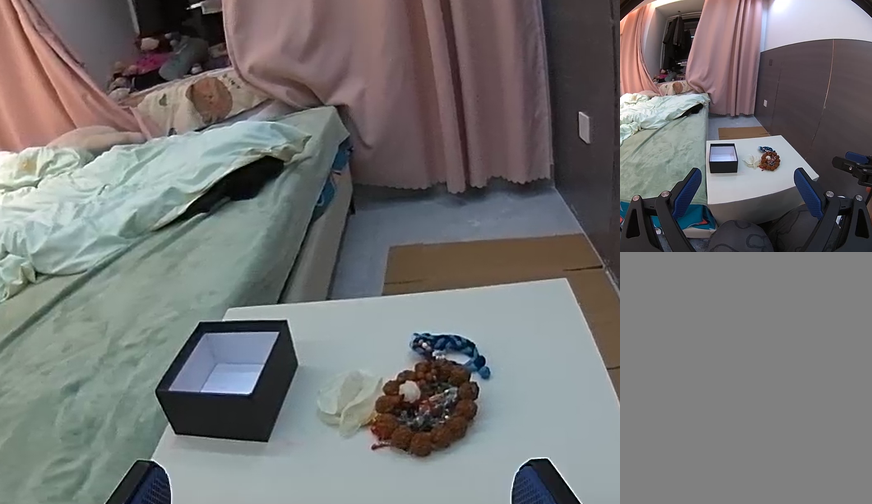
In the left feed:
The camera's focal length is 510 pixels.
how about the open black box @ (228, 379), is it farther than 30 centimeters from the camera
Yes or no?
Yes.
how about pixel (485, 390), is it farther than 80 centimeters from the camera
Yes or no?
No.
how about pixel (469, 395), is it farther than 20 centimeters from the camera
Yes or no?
Yes.
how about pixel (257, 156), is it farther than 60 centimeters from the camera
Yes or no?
Yes.
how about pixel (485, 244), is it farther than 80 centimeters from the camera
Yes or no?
Yes.
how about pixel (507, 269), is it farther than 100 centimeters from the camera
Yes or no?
Yes.
